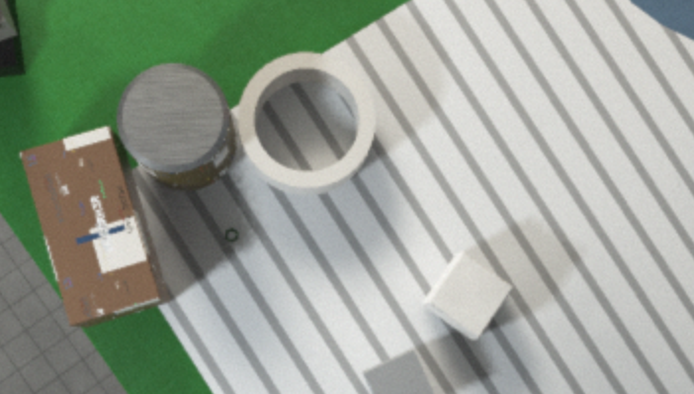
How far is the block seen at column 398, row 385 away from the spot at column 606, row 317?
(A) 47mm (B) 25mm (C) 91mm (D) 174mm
(D)
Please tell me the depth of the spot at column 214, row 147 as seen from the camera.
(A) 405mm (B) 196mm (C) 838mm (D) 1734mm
(C)
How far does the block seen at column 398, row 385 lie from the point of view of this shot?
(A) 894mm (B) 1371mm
(A)
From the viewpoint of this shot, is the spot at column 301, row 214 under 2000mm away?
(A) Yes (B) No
(A)
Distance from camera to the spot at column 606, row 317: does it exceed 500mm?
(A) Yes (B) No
(A)
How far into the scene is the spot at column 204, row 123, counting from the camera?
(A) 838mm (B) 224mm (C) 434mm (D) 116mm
(A)
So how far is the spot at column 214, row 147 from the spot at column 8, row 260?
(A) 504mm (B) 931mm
(B)
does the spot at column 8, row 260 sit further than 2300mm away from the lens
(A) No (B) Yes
(A)
